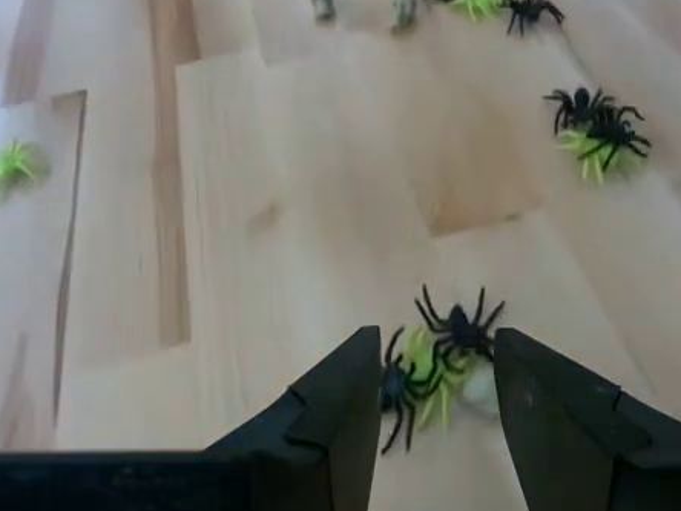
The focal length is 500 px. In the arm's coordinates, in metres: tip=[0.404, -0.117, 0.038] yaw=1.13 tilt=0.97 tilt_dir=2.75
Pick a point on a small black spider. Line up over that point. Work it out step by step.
Small black spider: pixel (405, 390)
Where the gripper would land: (440, 412)
Error right in the image ≈ -0.010 m
Error up in the image ≈ 0.006 m
Image right, in the arm's axes = (cos(yaw), sin(yaw)) = (cos(1.13), sin(1.13)) = (0.427, 0.904)
Image up, in the arm's axes = (-sin(yaw), cos(yaw)) = (-0.904, 0.427)
Move = error right · image right + error up · image up = -0.010 · (0.427, 0.904) + 0.006 · (-0.904, 0.427) = (-0.010, -0.006) m
Target = tip + move = (0.404, -0.117) + (-0.010, -0.006) = (0.394, -0.123) m
Distance to move = √((-0.010)² + (-0.006)²) = 0.012 m
Lined up already (within 0.02 m)? 0.012 < 0.02, so yes
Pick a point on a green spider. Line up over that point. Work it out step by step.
Green spider: pixel (6, 168)
Where the gripper would land: (440, 412)
Error right in the image ≈ -0.178 m
Error up in the image ≈ 0.107 m
Image right, in the arm's axes = (cos(yaw), sin(yaw)) = (cos(1.13), sin(1.13)) = (0.427, 0.904)
Image up, in the arm's axes = (-sin(yaw), cos(yaw)) = (-0.904, 0.427)
Move = error right · image right + error up · image up = -0.178 · (0.427, 0.904) + 0.107 · (-0.904, 0.427) = (-0.173, -0.115) m
Target = tip + move = (0.404, -0.117) + (-0.173, -0.115) = (0.231, -0.232) m
Distance to move = √((-0.173)² + (-0.115)²) = 0.208 m
Lined up already (within 0.02 m)? 0.208 ≥ 0.02, so no
